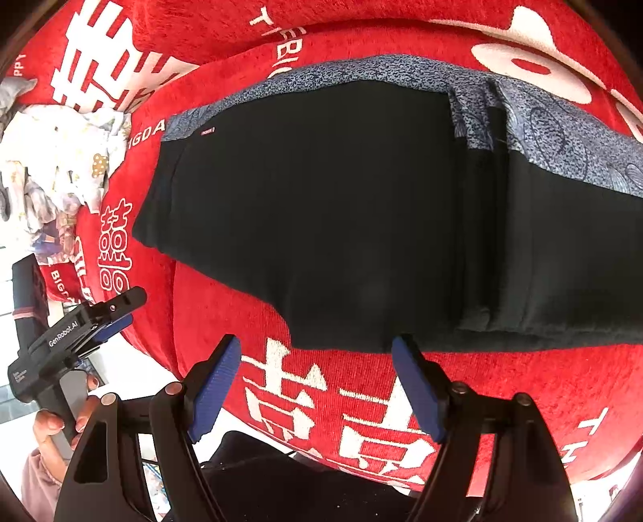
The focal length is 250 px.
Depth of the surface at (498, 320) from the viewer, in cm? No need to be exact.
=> 9cm or so.
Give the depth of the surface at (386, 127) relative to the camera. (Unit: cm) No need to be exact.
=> 13cm from the camera.
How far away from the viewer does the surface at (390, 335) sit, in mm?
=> That's 135mm.
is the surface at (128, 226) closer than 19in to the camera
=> yes
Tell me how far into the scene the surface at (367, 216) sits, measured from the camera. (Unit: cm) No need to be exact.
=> That's 14cm.
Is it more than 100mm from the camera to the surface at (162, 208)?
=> yes
